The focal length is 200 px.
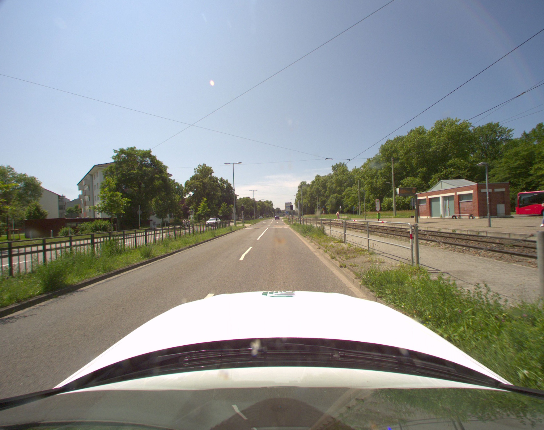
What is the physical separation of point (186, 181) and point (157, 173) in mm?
20515

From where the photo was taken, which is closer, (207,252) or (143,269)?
(143,269)

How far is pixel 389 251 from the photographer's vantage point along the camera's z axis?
6.37m

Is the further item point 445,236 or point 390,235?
point 390,235

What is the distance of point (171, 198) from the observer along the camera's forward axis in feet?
151

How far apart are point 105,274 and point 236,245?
5.74 m

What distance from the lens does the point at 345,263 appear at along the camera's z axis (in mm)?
5282

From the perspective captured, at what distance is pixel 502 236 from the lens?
9657 mm

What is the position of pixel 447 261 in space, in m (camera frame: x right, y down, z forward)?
(3.99, 1.09, 4.74)

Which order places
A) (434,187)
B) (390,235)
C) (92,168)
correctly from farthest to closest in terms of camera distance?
1. (92,168)
2. (434,187)
3. (390,235)

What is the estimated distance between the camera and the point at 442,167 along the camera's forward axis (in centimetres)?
4889

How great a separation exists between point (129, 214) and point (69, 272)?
3107 cm

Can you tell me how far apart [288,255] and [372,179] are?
6955cm

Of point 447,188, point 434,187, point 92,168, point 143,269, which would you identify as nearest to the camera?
point 143,269

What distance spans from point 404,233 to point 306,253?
9.15 meters

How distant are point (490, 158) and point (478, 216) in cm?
8738

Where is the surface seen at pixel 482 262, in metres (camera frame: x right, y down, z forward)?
(4.55, 1.05, 4.48)

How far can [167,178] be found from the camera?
35.9m

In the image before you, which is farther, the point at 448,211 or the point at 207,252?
the point at 448,211

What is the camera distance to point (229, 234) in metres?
17.7

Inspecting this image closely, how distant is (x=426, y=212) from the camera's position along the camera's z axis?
26.0 m

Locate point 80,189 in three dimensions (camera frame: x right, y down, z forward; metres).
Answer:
(-56.69, -6.84, 58.96)

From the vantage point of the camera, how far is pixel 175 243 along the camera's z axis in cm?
1044
